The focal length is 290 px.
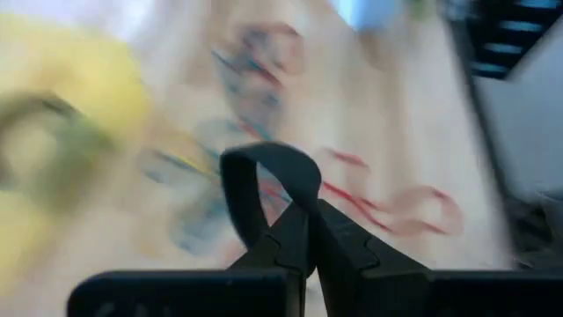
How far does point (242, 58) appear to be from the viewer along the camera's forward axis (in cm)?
35.3

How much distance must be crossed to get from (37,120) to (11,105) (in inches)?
1.69

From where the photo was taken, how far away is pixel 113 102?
0.264 m

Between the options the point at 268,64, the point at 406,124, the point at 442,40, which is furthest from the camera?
the point at 442,40

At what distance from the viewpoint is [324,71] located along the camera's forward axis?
341 mm

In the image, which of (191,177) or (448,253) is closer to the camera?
(448,253)

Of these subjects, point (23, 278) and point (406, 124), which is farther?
point (406, 124)

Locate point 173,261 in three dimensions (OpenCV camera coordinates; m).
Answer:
(-0.089, 0.080, 0.228)

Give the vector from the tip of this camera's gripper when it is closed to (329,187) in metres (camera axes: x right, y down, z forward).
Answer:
(0.032, 0.005, 0.152)

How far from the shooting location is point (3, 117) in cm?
30.4

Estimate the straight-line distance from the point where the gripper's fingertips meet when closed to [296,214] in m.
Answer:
0.021

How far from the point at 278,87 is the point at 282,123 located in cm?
5.3

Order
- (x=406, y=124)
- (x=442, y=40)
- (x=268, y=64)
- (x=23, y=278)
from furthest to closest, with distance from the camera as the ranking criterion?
1. (x=442, y=40)
2. (x=268, y=64)
3. (x=406, y=124)
4. (x=23, y=278)

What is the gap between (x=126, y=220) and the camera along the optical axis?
0.806 feet

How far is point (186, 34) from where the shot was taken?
37.9 centimetres

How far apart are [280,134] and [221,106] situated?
2.93 inches

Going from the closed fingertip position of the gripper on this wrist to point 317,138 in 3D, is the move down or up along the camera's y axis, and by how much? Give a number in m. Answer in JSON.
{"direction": "up", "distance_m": 0.042}

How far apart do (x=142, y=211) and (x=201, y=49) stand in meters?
0.219

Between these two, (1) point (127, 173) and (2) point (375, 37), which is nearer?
(1) point (127, 173)

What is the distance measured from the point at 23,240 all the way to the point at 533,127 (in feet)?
1.588

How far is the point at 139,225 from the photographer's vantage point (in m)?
0.243

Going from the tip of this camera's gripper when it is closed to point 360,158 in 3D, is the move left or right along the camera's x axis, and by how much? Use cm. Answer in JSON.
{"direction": "right", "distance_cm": 6.4}

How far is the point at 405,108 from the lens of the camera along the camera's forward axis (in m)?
0.311

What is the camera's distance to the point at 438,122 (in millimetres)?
301

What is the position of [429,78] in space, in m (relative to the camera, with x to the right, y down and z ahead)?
(0.173, -0.097, 0.335)

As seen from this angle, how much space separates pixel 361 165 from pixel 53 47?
1.188 feet

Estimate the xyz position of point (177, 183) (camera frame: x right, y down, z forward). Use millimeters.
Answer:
(-99, 21, 264)
